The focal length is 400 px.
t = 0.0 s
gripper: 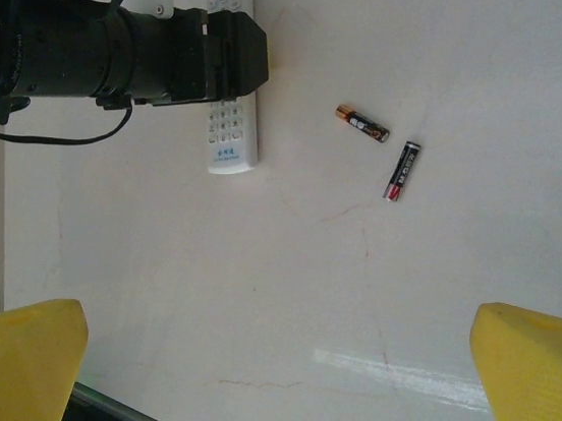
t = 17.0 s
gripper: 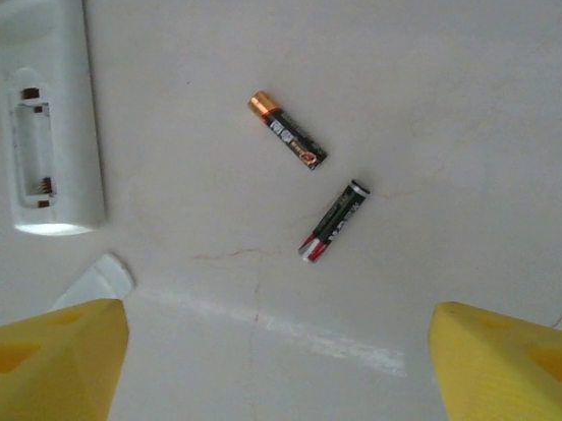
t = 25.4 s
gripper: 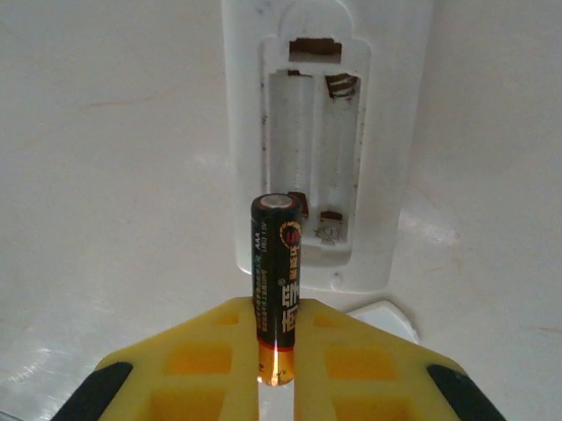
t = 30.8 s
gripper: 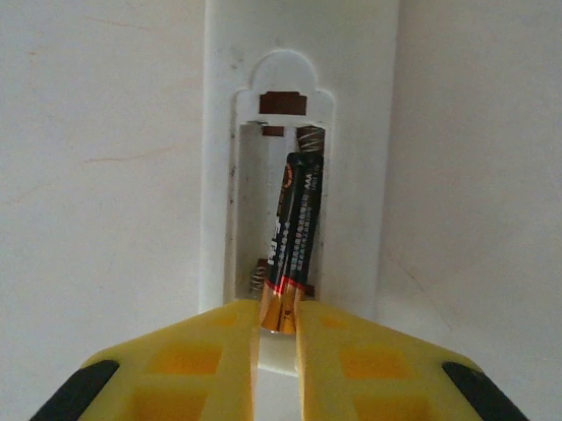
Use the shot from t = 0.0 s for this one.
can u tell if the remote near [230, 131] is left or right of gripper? left
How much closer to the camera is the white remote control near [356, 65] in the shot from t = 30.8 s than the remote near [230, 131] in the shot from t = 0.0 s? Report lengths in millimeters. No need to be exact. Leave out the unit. 259
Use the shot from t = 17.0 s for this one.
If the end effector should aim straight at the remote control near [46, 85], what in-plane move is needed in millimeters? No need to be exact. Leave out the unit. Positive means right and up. -116, +24
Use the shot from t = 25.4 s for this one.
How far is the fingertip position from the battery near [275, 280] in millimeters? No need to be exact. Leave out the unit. 21
